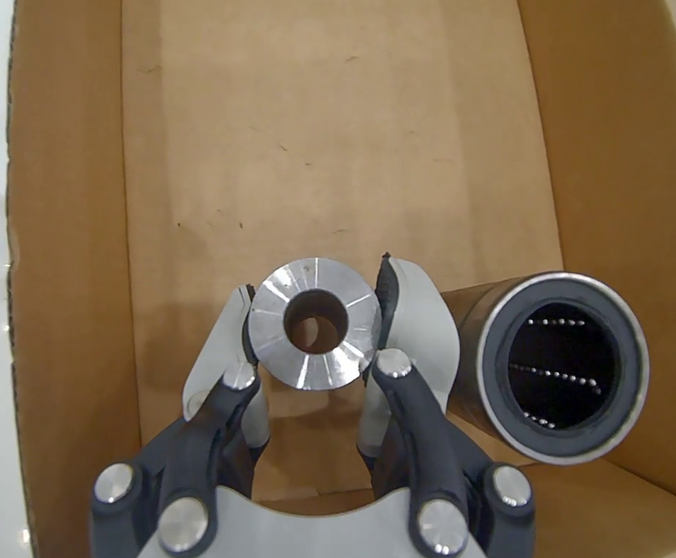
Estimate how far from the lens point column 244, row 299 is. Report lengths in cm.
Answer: 11 cm
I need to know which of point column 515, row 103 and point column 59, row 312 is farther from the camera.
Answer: point column 515, row 103
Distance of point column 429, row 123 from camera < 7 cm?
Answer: no
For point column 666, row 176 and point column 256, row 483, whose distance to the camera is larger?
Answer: point column 256, row 483
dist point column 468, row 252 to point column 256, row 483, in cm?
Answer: 14 cm
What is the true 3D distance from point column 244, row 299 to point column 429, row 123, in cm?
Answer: 12 cm
